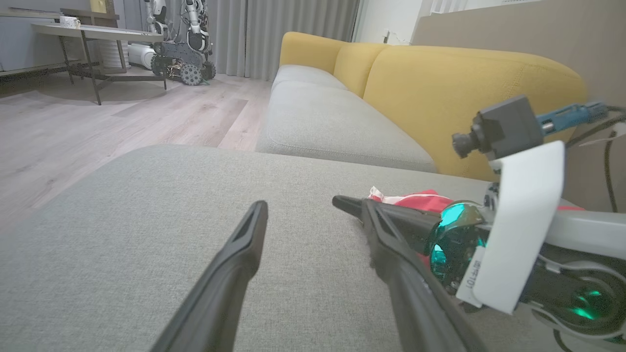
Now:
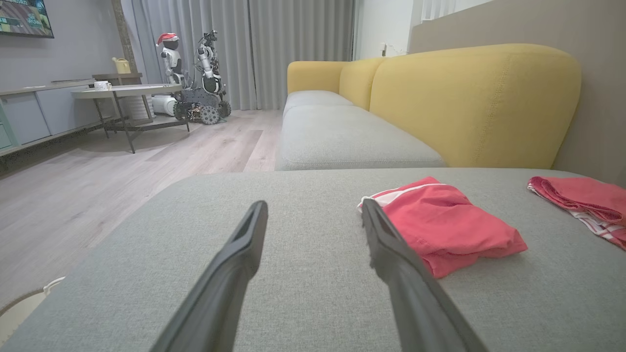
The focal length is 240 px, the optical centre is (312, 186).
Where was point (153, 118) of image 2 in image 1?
[127, 69]
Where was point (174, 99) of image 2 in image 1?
[153, 51]
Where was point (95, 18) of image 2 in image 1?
out of view
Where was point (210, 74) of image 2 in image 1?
[197, 29]
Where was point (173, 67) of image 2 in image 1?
[156, 15]
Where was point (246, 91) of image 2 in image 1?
[235, 55]
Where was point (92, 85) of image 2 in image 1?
[57, 19]
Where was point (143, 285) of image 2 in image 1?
[66, 290]
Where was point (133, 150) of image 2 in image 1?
[99, 102]
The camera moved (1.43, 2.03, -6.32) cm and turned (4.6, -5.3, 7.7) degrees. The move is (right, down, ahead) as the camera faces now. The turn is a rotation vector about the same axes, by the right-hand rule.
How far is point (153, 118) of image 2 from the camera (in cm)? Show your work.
Match in image 1: (127, 69)
Lens distortion: too large to triangulate
Depth ≈ 296.4 cm
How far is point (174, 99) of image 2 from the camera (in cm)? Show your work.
Match in image 1: (153, 51)
Lens distortion: small
Corrected for the turn = (153, 51) rotated by (-4.6, 5.3, -7.7) degrees = (174, 101)
Parallax in y = 101 − 99 = 2 px, too small to triangulate
Depth ≈ 287.2 cm
